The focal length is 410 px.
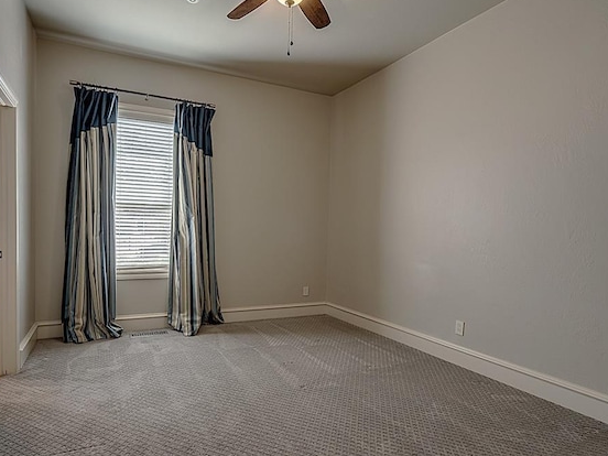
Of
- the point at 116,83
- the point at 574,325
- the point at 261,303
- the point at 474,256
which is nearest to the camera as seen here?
the point at 574,325

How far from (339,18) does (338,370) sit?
2.84 m

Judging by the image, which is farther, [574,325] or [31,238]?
[31,238]

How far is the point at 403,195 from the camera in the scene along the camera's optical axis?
13.6ft

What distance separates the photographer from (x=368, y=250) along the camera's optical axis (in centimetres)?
462

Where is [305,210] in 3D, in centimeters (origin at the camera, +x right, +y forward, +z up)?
(2, 522, 22)

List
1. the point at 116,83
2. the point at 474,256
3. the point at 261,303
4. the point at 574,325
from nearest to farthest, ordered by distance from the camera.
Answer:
the point at 574,325 < the point at 474,256 < the point at 116,83 < the point at 261,303

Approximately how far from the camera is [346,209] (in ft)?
16.5

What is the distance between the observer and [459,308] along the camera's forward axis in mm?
3467

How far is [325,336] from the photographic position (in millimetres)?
4253

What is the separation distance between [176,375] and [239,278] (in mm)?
1841

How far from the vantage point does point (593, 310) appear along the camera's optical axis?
8.39 ft

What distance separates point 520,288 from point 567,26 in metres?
1.79

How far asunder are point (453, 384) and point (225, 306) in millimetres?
2665

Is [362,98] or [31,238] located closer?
[31,238]

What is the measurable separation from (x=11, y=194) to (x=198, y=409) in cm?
203

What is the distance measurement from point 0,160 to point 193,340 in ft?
7.17

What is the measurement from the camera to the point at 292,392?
2820 millimetres

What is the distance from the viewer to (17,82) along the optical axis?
9.94 ft

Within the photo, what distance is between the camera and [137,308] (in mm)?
4347

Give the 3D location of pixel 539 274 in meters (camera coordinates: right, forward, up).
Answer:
(1.63, 2.86, -0.32)

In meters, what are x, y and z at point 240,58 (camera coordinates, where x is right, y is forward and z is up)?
(-0.66, 4.31, 1.77)

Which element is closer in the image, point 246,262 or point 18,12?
point 18,12
